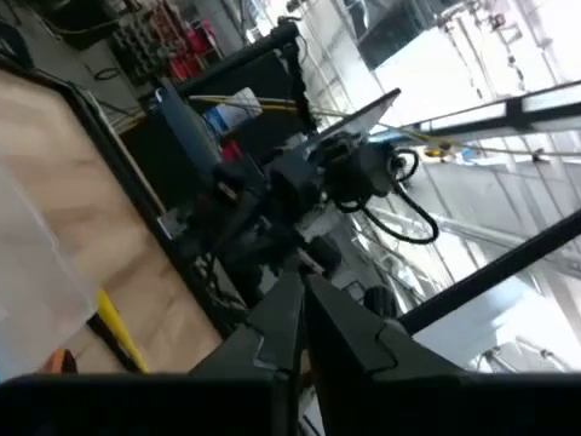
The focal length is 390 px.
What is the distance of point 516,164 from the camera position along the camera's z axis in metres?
3.658

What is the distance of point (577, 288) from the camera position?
11.754 feet

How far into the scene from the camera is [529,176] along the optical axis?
11.689 feet

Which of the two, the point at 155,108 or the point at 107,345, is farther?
the point at 155,108

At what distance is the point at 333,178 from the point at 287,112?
1.253 meters

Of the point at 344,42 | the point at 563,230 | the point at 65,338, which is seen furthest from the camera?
the point at 344,42

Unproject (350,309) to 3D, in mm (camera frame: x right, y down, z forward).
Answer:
(12, 19, 82)

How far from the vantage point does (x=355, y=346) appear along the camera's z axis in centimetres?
6.6

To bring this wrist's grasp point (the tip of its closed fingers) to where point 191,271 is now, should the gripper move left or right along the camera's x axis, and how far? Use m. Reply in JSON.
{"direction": "left", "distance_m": 0.199}

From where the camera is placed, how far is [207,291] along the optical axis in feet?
2.517

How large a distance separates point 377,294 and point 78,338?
51.5 cm

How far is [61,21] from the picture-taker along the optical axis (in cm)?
307.6

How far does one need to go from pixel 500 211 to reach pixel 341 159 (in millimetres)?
4147

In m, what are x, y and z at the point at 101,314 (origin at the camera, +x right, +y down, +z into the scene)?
(-0.198, 0.101, 0.396)

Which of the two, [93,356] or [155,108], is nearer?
[93,356]

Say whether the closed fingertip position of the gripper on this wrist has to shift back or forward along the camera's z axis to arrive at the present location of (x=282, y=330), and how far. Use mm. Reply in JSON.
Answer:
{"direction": "back", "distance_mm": 38}

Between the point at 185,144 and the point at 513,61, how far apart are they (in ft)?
9.335

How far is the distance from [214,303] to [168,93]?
2.277ft

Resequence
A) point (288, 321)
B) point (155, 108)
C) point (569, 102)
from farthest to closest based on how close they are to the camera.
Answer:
point (569, 102)
point (155, 108)
point (288, 321)

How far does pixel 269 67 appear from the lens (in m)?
1.398

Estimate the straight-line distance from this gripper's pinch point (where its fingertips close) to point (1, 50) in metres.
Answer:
0.623

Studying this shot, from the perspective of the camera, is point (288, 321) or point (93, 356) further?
point (93, 356)

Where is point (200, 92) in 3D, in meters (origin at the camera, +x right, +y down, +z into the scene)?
(-0.311, -0.429, 1.329)

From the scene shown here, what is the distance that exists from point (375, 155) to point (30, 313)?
0.365 meters

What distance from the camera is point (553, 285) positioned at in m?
3.770

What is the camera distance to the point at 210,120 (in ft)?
4.949

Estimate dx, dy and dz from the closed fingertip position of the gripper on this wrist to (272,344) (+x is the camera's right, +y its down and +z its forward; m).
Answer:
(-0.007, 0.001, -0.044)
